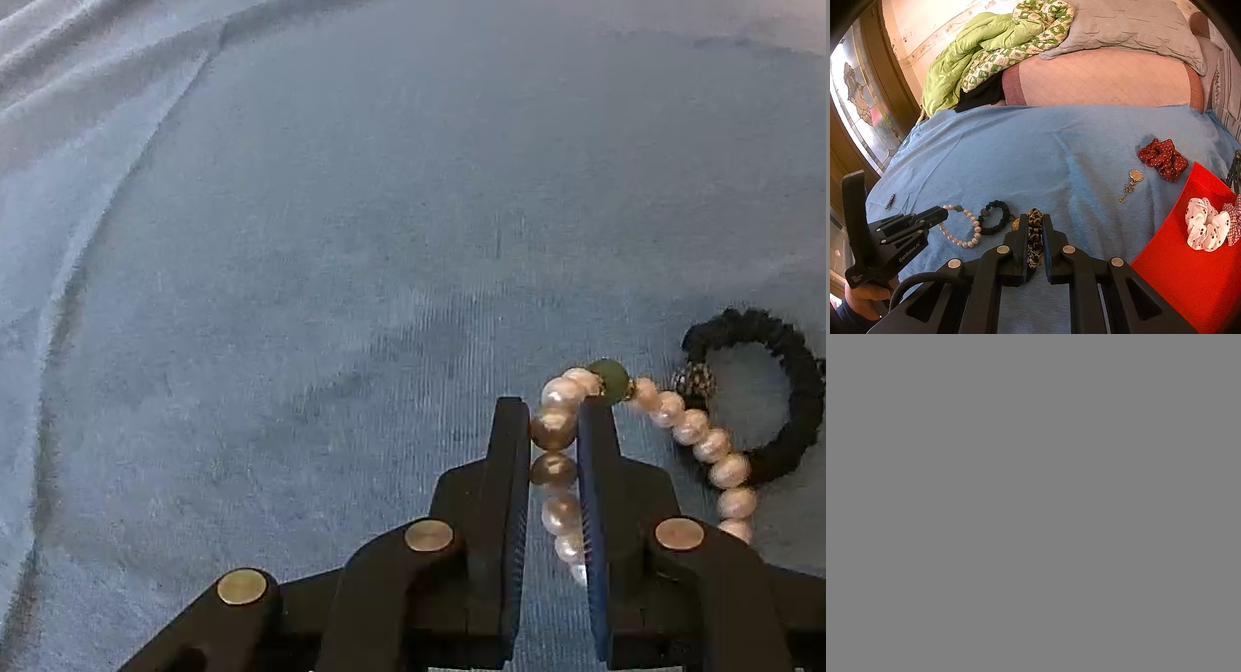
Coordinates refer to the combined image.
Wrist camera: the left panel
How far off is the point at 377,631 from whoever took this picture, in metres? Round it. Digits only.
0.07
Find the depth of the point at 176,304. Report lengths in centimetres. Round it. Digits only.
21
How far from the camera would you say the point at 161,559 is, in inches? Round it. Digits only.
6
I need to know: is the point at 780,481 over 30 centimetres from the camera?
No
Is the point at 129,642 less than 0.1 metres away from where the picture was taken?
No
